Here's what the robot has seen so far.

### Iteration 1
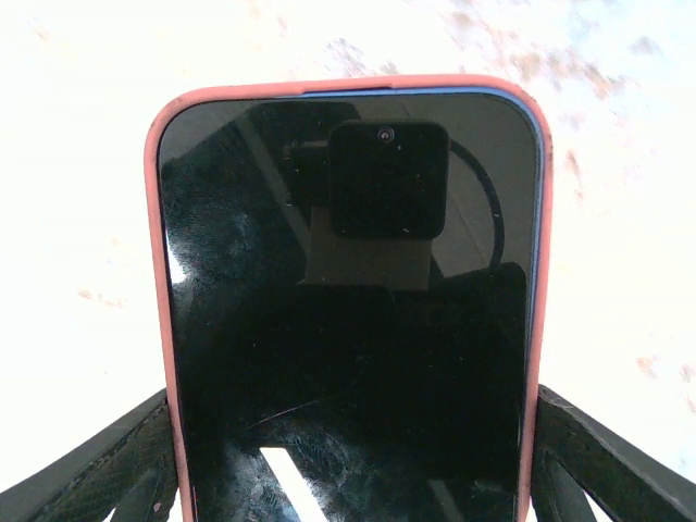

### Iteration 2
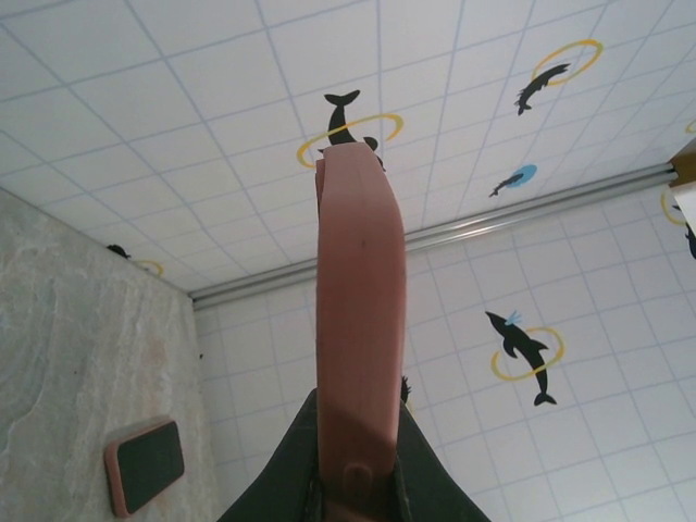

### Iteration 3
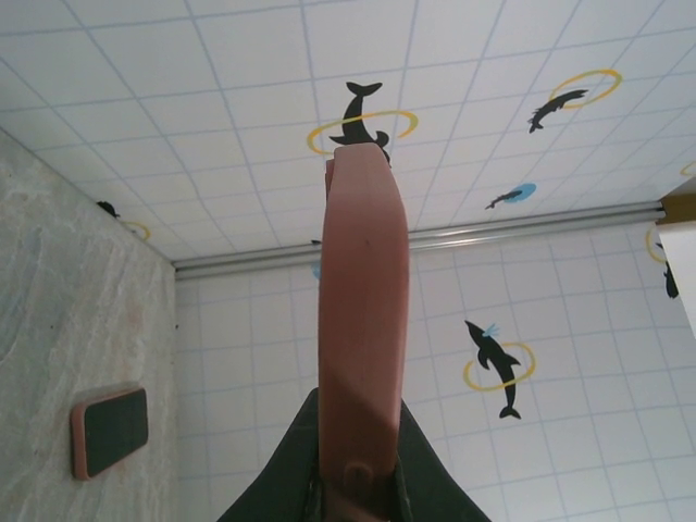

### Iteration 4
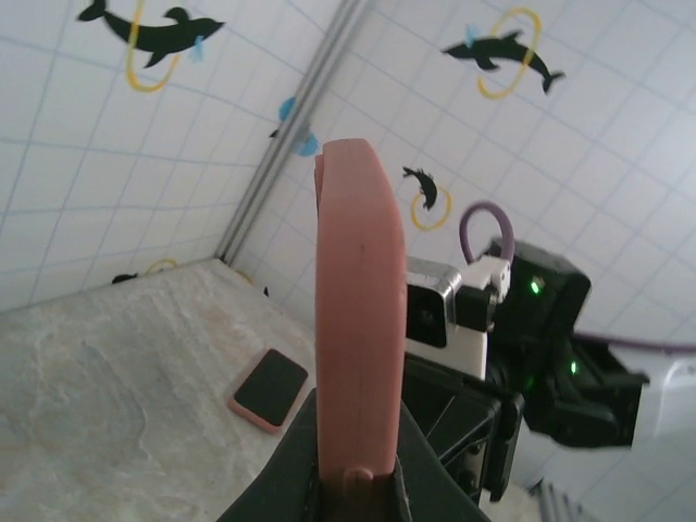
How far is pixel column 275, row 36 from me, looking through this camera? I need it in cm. About 61 cm.
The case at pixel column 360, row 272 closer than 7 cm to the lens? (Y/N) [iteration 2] Y.
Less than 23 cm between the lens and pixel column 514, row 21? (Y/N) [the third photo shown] N.
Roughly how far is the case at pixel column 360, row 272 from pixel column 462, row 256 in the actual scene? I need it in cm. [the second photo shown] It comes to 79 cm.
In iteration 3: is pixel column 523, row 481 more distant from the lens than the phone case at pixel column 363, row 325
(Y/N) Y.
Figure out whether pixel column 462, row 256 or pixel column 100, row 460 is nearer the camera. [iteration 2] pixel column 100, row 460
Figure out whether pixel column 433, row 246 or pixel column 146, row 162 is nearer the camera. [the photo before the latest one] That's pixel column 146, row 162.
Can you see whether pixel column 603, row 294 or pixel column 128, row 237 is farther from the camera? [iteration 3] Looks like pixel column 603, row 294.
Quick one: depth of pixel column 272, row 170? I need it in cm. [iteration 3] Roughly 54 cm.
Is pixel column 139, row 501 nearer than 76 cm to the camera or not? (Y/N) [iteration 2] Y.
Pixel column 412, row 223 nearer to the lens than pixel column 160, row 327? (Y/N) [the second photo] N.
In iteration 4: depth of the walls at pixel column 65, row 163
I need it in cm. Roughly 44 cm.
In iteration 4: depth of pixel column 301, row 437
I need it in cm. Estimated at 7 cm.
